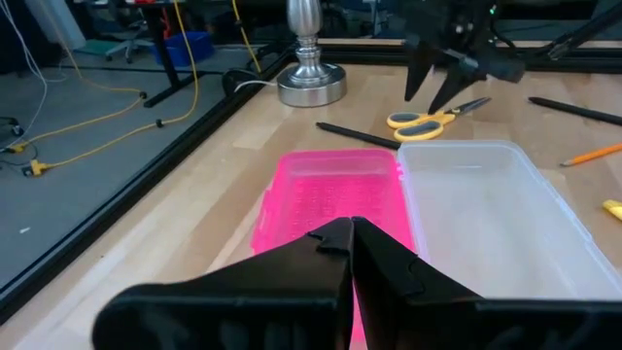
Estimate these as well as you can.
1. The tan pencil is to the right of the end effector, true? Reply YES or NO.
YES
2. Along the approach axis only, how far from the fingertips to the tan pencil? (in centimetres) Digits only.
26.5
